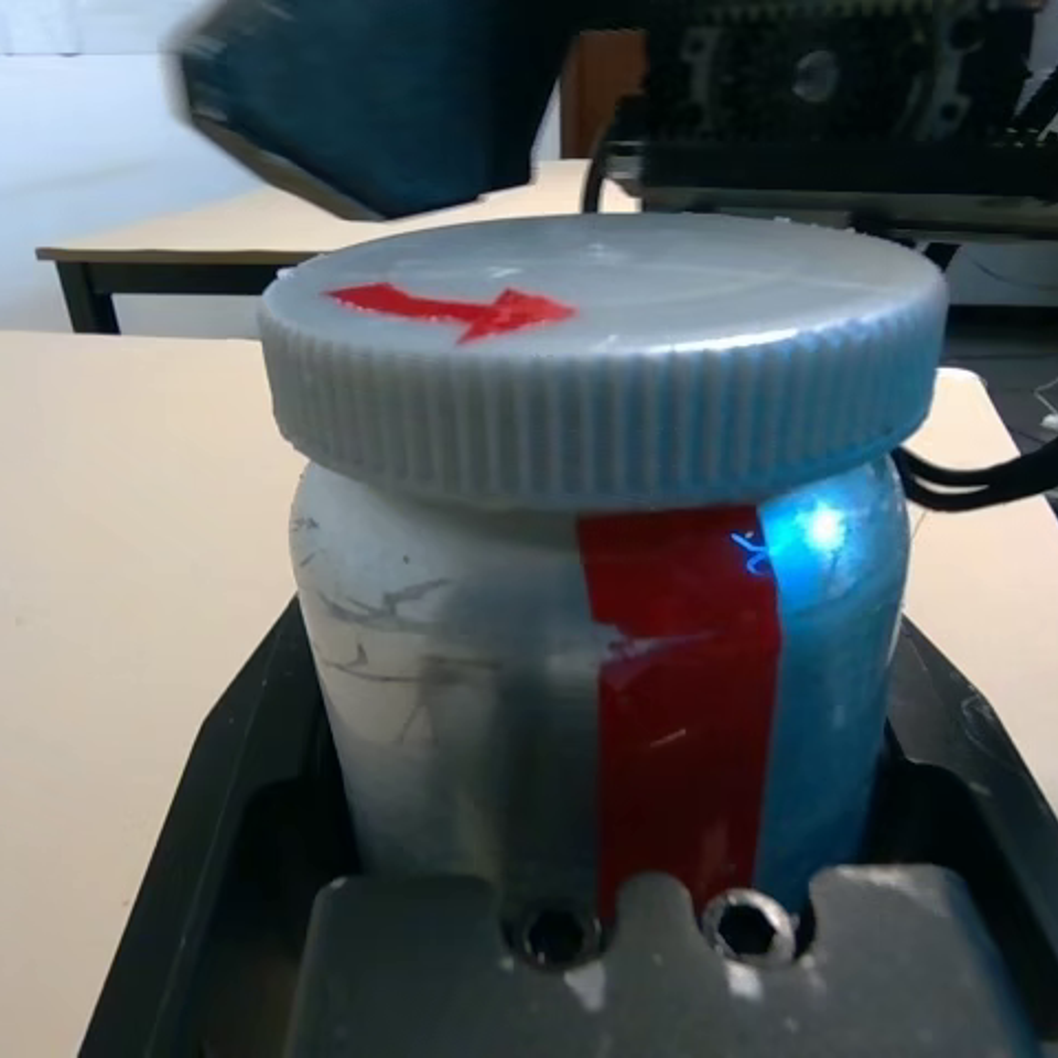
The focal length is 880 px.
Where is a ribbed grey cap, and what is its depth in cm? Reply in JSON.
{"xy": [607, 353], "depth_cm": 5.9}
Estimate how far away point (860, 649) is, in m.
0.07
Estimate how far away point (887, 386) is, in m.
0.07
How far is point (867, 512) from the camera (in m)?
0.07
